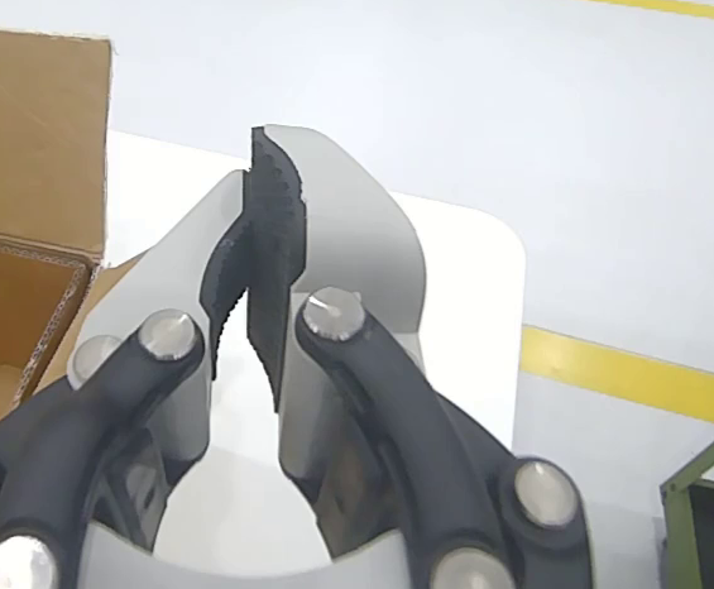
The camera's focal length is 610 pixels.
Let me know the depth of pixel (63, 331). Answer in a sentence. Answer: Pixel (63, 331) lies at roughly 30.7 centimeters from the camera.
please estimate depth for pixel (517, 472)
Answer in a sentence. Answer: The camera sees pixel (517, 472) at a depth of 8.7 centimeters.
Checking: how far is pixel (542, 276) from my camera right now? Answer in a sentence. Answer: The distance from the camera to pixel (542, 276) is 132.2 centimeters.
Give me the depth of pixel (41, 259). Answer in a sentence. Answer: The distance from the camera to pixel (41, 259) is 33.2 centimeters.
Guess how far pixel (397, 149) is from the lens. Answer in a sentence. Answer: From where the picture was taken, pixel (397, 149) is about 150.9 centimeters away.
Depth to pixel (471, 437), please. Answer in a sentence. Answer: The distance from the camera to pixel (471, 437) is 9.1 centimeters.
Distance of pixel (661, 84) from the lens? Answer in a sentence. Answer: In camera coordinates, pixel (661, 84) has a depth of 174.9 centimeters.
